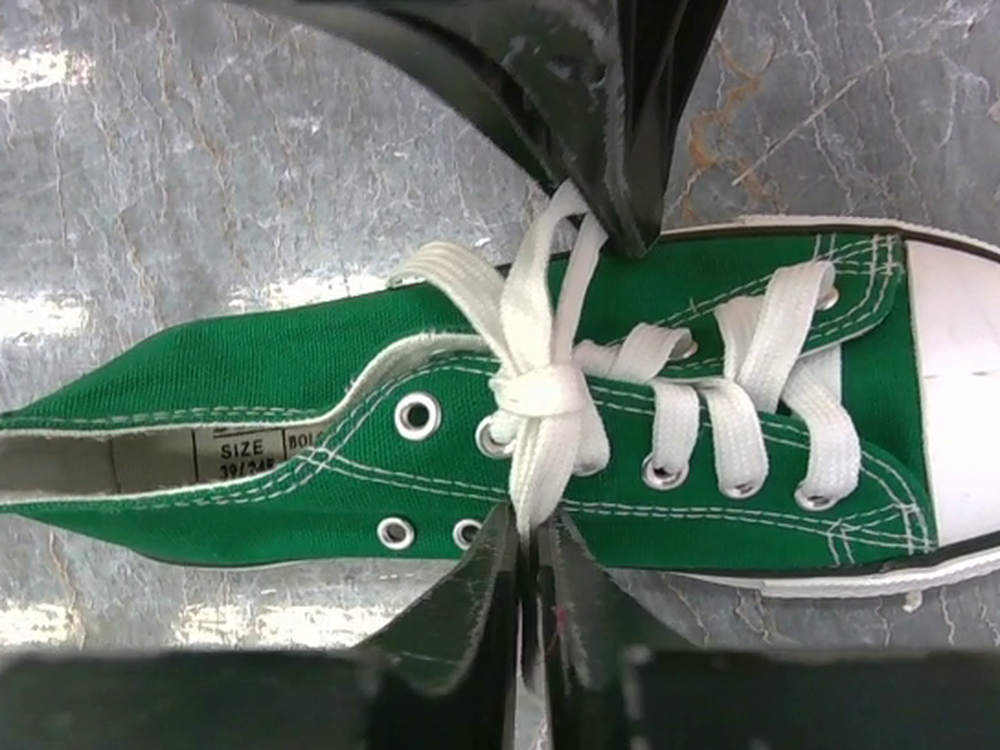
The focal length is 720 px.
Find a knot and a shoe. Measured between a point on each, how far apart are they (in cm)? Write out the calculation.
Knot: pixel (548, 392), depth: about 12.3 cm
Shoe: pixel (912, 425), depth: about 15.1 cm
Offset in the image plane: about 7.8 cm
Depth offset = 15.1 - 12.3 = 2.8 cm
Straight-line distance = sqrt(offset in the image plane^2 + depth offset^2) = sqrt(7.8^2 + 2.8^2) = 8.3 cm
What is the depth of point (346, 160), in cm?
21.5
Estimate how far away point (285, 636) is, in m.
0.204
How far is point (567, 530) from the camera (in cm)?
13.1
